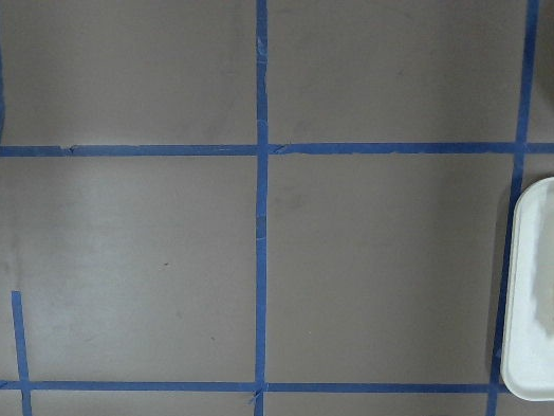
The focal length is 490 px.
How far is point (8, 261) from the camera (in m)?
0.48
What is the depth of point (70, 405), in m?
0.51
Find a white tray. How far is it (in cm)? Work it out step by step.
Pixel: (536, 369)
Edge pixels: (537, 183), (537, 399)
Span in the image = 399 - 183 = 216 px
Physical span: about 21.9 cm
Distance from the camera = focal length * physical span / span in the image = 490 * 21.9 / 216 = 49.7 cm
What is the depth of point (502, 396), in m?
0.50
